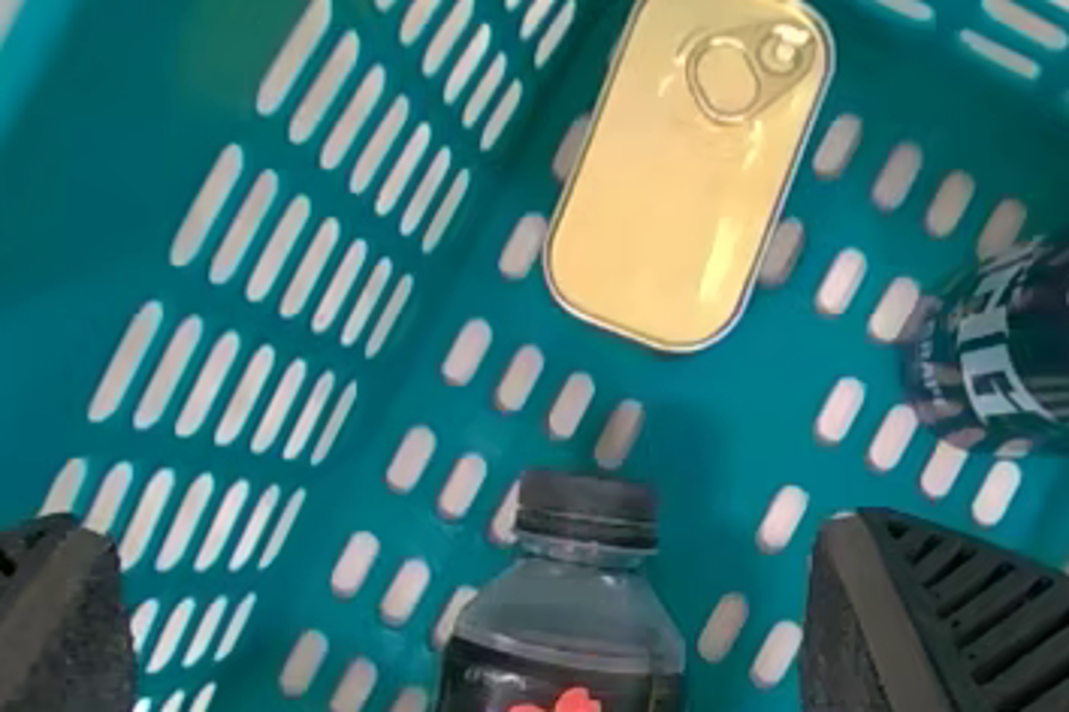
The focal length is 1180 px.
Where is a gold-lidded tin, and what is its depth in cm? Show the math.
Location: (720, 67)
Endpoints: (593, 122), (782, 193)
Size in the image = √((782 − 593)² + (193 − 122)²) = 202 px
True size ≈ 5.4 cm
Depth = focal length × true size ÷ size in the image = 1180 × 5.4 ÷ 202 = 31.5 cm
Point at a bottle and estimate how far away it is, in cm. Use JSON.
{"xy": [560, 701], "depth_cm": 29.3}
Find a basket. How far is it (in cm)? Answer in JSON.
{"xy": [209, 300], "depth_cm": 24.3}
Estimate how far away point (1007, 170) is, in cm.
35.7
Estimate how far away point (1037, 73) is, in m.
0.33
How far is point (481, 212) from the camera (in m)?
0.36
